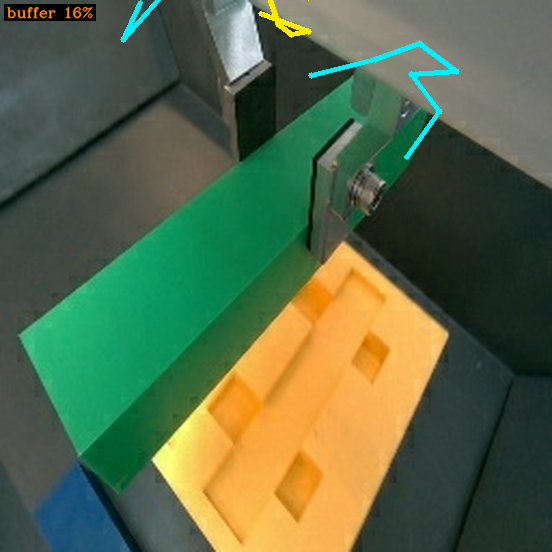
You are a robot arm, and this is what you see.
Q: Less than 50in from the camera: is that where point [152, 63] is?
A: Yes
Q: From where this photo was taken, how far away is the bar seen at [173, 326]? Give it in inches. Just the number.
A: 4.0
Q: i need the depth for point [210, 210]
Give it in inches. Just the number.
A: 5.0
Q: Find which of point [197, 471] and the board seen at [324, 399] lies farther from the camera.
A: board seen at [324, 399]
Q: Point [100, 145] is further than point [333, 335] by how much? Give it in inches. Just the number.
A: 5.6
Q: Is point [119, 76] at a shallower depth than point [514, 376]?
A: No
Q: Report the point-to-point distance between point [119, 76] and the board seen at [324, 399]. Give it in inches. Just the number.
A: 16.7
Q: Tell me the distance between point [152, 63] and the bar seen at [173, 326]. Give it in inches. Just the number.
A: 18.9
